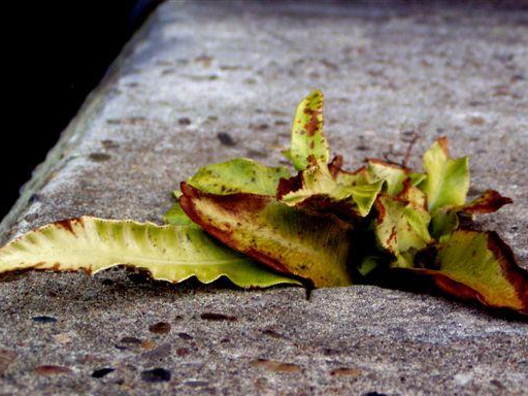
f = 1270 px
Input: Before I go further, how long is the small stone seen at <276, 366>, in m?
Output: Approximately 0.014 metres.
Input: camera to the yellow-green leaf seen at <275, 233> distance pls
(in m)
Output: Approximately 0.402 metres.
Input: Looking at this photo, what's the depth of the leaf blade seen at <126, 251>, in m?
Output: Approximately 0.391 metres.
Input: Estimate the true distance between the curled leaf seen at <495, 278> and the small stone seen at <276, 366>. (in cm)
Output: Approximately 7.8 centimetres.
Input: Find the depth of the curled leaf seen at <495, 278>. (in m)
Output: Approximately 0.391 metres.
